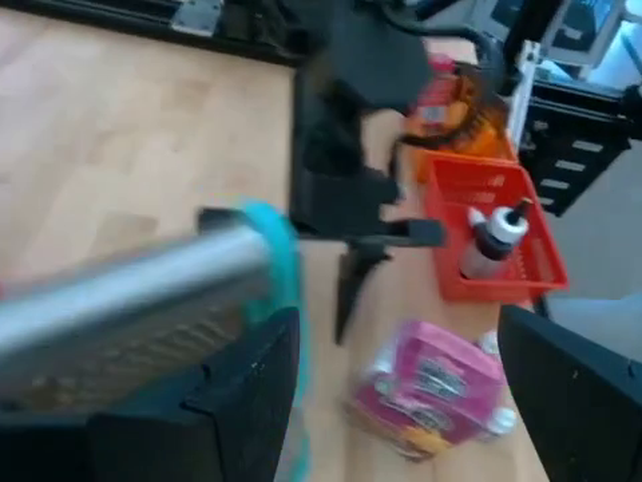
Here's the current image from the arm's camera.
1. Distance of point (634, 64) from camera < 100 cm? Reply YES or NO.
NO.
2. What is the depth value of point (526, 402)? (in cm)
Approximately 8.8 cm.
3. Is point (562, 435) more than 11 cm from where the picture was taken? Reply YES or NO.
NO.
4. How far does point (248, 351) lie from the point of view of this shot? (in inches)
Approximately 3.2 in.
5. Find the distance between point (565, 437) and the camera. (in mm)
Approximately 74 mm.
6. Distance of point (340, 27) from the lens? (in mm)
Approximately 235 mm.
